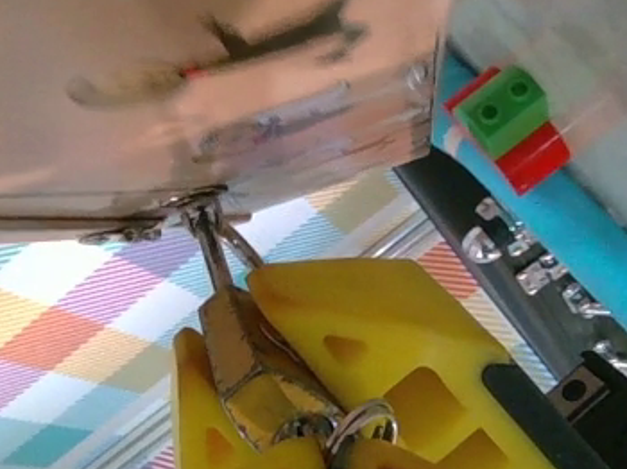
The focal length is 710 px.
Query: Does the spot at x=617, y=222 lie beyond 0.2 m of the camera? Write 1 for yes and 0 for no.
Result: 1
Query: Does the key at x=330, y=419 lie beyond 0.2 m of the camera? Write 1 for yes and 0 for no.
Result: 0
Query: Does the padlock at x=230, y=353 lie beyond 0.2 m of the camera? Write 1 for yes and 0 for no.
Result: 0
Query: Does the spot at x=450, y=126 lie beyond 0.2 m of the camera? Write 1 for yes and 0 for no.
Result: 1
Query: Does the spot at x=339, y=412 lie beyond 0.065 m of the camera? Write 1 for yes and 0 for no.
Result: 1
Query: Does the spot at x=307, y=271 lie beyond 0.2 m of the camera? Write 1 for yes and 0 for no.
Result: 0
